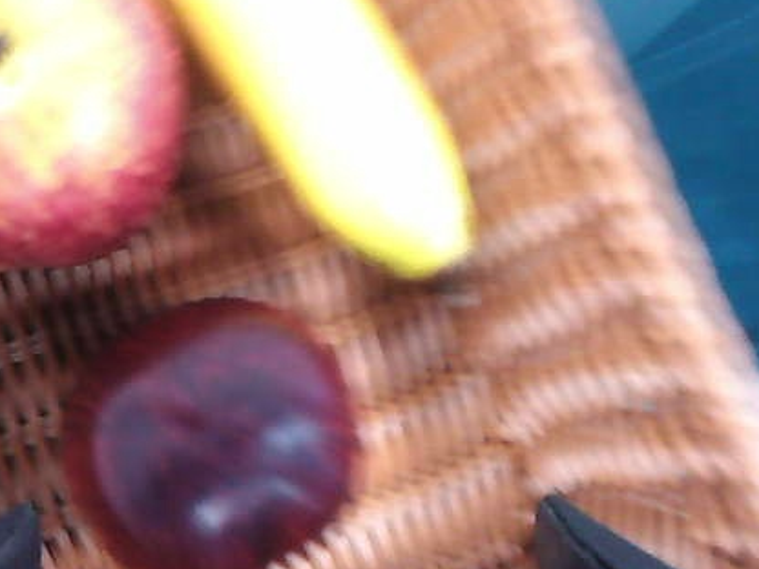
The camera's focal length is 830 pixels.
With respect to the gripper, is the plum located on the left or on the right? Compared with the jaws, the plum is off to the left.
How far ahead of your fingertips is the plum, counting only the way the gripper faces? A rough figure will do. Along the tool axis, the plum sits beyond the tool tip by 3 centimeters.
